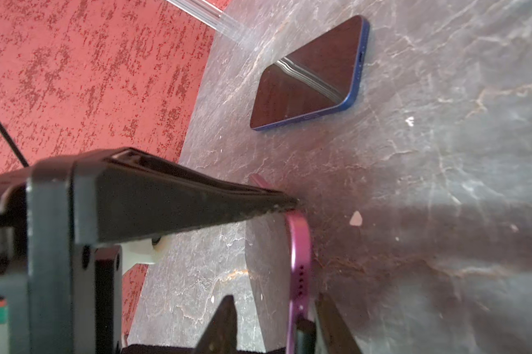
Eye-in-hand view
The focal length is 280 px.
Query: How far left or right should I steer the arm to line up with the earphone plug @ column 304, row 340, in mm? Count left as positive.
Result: -12
